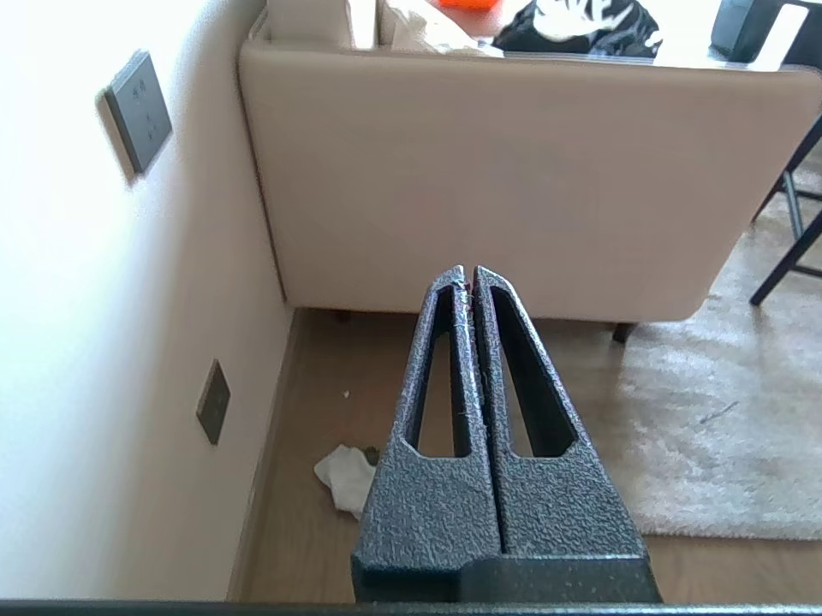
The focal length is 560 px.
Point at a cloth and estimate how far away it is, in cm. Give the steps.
Position in the image: (342, 475)
Edges: (334, 503), (352, 446)
Size in the image = √((352 - 334)² + (503 - 446)²) = 60 px
Real size ≈ 11.2 cm
Distance from the camera = focal length · real size / size in the image = 560 · 11.2 / 60 = 104.5 cm
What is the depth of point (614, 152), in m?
0.853
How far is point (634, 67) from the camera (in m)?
0.768
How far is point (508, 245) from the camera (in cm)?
99.9
